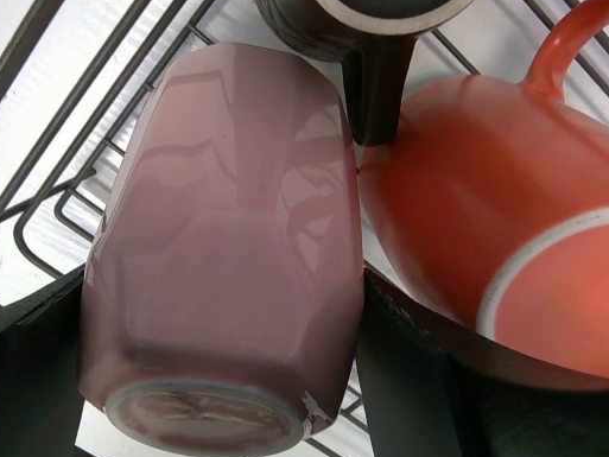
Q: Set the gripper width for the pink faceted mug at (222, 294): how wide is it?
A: Looks like 6.7 centimetres.
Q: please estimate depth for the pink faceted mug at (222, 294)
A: The camera is 10.3 centimetres from the pink faceted mug at (222, 294).
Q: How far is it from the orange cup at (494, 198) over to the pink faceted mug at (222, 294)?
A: ~7.3 centimetres
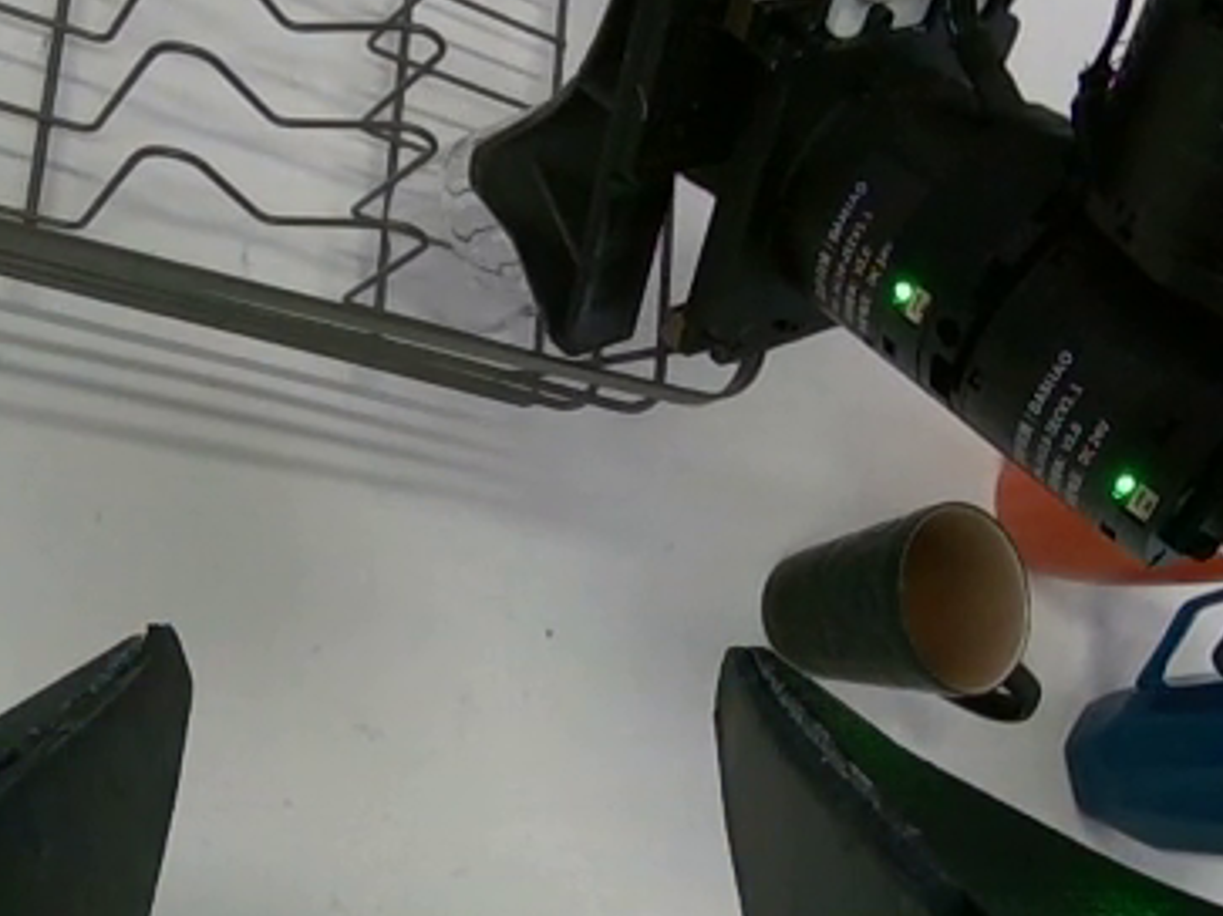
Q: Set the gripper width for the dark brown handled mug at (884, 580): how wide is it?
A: Looks like 9.1 centimetres.
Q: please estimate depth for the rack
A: The camera is 41.5 centimetres from the rack.
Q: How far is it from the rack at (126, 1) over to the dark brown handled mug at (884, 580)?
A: ~31.3 centimetres
